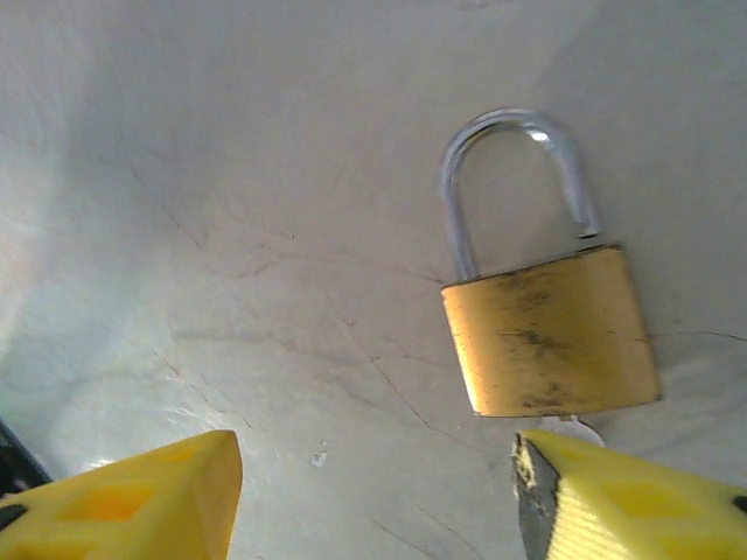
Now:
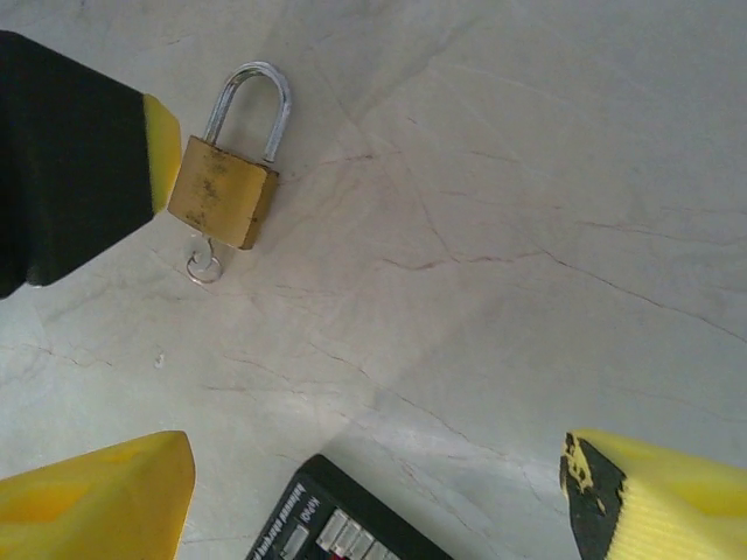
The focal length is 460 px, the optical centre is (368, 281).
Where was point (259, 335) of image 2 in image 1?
[484, 511]
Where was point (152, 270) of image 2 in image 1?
[337, 346]
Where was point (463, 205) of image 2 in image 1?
out of view
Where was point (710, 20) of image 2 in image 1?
out of view
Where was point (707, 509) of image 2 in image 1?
on the gripper
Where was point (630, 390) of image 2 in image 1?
out of view
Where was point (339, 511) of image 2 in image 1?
out of view
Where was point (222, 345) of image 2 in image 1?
[418, 492]
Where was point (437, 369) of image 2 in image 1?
out of view
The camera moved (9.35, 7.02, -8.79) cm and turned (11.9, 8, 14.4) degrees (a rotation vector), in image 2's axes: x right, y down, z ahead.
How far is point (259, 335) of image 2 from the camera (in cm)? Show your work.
In image 1: (484, 511)
Lens distortion: small
Without the rotation = (484, 511) rotated by (-11.9, -8, -14.4) degrees = (499, 600)
Shift in y = 600 - 335 = 265 px
Pixels from centre = 600 - 281 = 319 px
Depth = (focal length · move down - pixels from centre · move ahead) / shift = (460 · 7.02 - 319 · (-8.79)) / 265 = (3229.2 - (-2804.01)) / 265 = 6033.21 / 265 = 22.8 cm
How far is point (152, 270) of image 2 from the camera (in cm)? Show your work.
In image 1: (337, 346)
Lens distortion: small
Without the rotation = (337, 346) rotated by (-11.9, -8, -14.4) degrees = (300, 464)
Shift in y = 464 - 270 = 194 px
Pixels from centre = 464 - 281 = 183 px
Depth = (focal length · move down - pixels from centre · move ahead) / shift = (460 · 7.02 - 183 · (-8.79)) / 194 = (3229.2 - (-1608.57)) / 194 = 4837.77 / 194 = 24.9 cm
